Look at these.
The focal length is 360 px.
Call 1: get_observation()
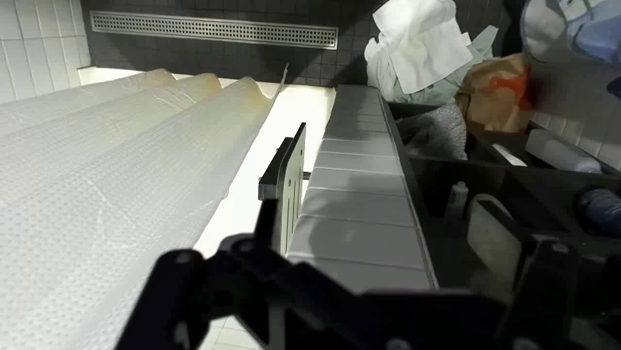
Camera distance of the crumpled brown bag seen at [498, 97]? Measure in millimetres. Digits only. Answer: 970
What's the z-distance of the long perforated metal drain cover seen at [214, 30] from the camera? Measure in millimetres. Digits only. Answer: 1294
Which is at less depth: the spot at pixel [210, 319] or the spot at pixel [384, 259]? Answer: spot at pixel [210, 319]
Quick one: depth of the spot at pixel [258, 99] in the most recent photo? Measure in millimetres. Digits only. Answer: 1231
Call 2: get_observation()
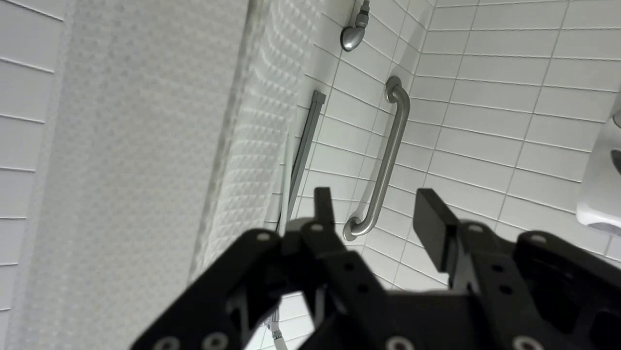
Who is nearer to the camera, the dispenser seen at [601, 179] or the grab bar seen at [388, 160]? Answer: dispenser
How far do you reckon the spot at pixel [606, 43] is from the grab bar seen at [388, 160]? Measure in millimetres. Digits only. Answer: 576
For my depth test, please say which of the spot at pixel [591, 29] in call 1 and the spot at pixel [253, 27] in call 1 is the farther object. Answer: spot at pixel [253, 27] in call 1
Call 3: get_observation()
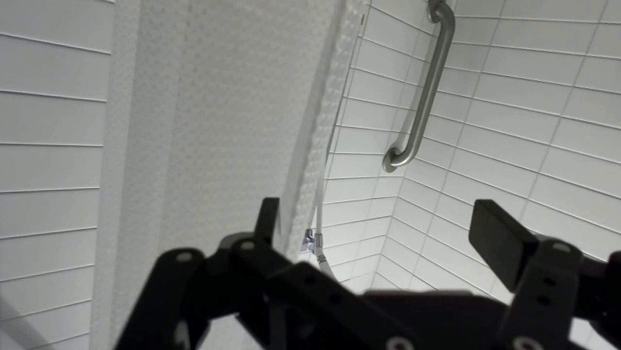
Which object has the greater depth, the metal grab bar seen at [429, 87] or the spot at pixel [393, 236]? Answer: spot at pixel [393, 236]
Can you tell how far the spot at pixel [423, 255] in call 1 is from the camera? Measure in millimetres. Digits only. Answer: 351
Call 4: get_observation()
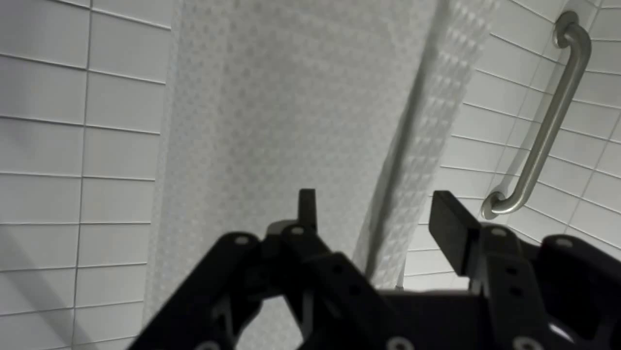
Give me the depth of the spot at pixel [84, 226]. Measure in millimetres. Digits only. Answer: 513
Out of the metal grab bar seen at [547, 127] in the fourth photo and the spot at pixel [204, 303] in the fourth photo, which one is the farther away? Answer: metal grab bar seen at [547, 127] in the fourth photo
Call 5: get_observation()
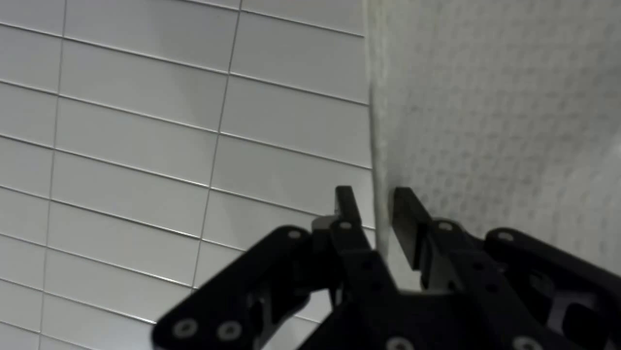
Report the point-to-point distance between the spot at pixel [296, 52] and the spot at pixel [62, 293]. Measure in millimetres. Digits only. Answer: 479
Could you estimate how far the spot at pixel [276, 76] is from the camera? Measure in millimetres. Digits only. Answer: 418
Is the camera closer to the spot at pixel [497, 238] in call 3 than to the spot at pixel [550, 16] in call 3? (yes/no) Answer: Yes.
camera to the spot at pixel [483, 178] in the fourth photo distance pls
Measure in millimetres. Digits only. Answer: 887
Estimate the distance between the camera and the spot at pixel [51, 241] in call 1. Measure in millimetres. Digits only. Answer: 389
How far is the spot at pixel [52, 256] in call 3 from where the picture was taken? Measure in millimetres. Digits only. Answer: 577
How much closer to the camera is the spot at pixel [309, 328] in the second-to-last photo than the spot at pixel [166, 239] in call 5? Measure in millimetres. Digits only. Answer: 374
